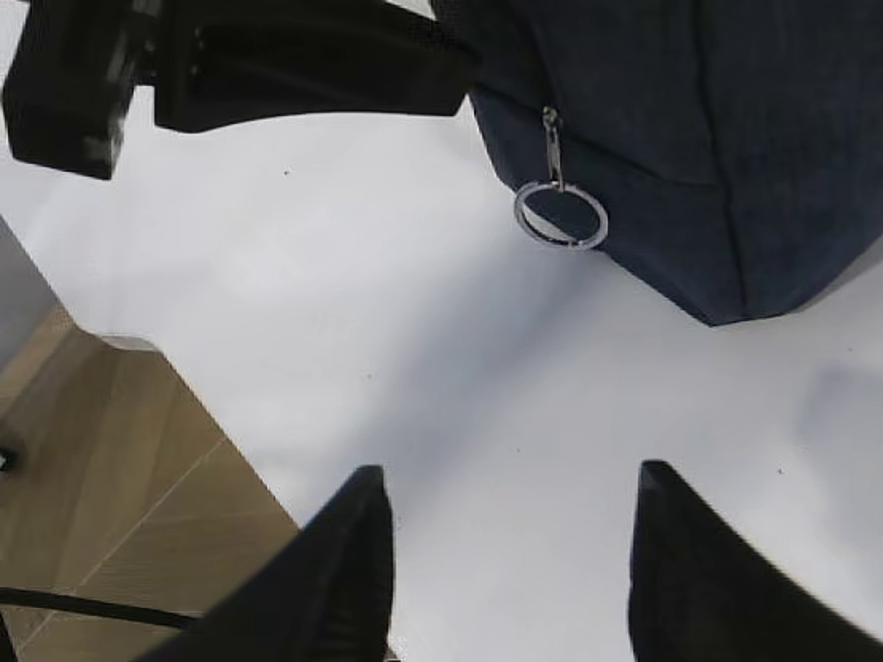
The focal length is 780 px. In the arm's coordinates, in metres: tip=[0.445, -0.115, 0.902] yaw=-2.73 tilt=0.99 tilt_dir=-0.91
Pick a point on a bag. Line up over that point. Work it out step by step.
Bag: pixel (751, 139)
Going straight down, the gripper lands at: (665, 653)
Offset right in the image ≈ 0.049 m
Offset up in the image ≈ 0.091 m
Image right, in the arm's axes = (cos(yaw), sin(yaw)) = (cos(-2.73), sin(-2.73)) = (-0.916, -0.400)
Image up, in the arm's axes = (-sin(yaw), cos(yaw)) = (0.400, -0.916)
Move = offset right × image right + offset up × image up = 0.049 × (-0.916, -0.400) + 0.091 × (0.400, -0.916) = (-0.008, -0.103) m
New position = tip + move = (0.445, -0.115) + (-0.008, -0.103) = (0.437, -0.218) m
Length of the move = √((-0.008)² + (-0.103)²) = 0.103 m
Lined up to begin with (within 0.02 m)? 0.103 ≥ 0.02, so no
